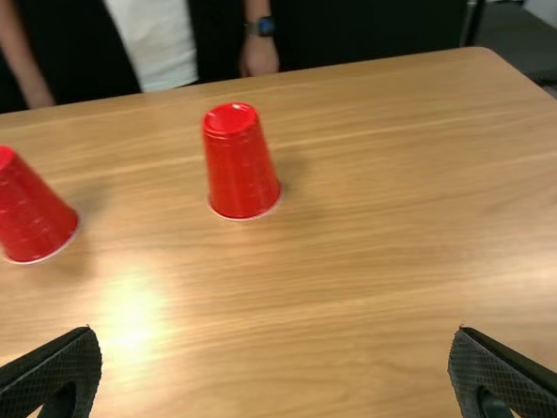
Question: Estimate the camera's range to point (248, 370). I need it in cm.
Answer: Close to 31.8 cm.

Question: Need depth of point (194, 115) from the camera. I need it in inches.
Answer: Estimated at 24.7 in.

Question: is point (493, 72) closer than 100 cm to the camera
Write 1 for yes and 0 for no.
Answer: 1

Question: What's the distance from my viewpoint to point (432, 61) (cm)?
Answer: The camera is 68.9 cm from point (432, 61).

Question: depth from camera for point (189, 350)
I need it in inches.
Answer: The camera is 13.2 in from point (189, 350).

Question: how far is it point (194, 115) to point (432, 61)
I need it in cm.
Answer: Somewhere around 45.3 cm.

